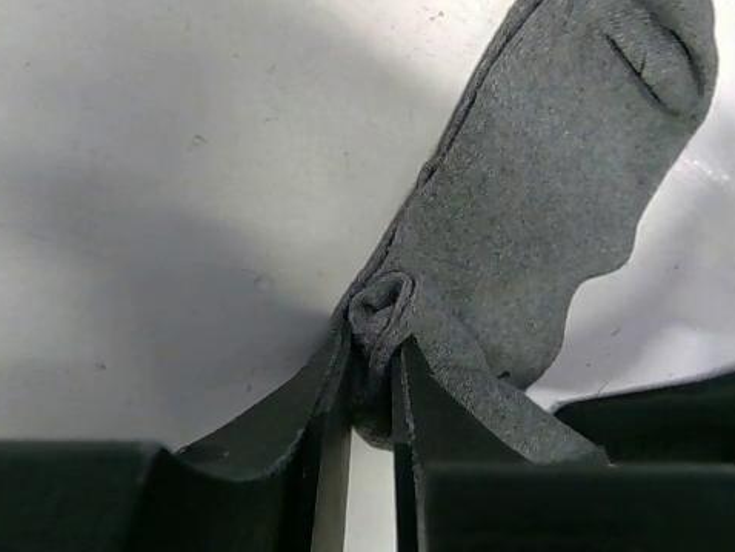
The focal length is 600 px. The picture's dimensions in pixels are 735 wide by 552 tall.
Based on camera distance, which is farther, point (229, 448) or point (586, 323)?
point (586, 323)

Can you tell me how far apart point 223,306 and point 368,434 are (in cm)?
5.7

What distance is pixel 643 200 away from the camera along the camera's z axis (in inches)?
7.91

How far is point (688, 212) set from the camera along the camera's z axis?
23.6 centimetres

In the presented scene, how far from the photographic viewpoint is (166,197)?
116 mm

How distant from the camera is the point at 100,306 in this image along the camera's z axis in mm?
117

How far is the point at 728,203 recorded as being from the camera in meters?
0.253

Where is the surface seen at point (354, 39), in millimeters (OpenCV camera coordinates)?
(-3, -50, 126)

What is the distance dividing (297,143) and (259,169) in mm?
10

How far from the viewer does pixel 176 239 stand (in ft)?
0.394

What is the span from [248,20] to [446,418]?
0.263 feet

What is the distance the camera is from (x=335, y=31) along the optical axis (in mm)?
123

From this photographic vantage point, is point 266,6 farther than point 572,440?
No

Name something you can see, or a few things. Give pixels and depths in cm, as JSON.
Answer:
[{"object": "table", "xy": [96, 85], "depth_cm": 10.2}, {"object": "grey sock", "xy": [555, 194], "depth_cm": 17.5}]

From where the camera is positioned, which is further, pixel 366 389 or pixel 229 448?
pixel 366 389

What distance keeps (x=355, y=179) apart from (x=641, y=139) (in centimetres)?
10.5

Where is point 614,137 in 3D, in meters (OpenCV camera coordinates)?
(0.076, -0.043, 0.181)

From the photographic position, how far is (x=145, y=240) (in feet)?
0.384
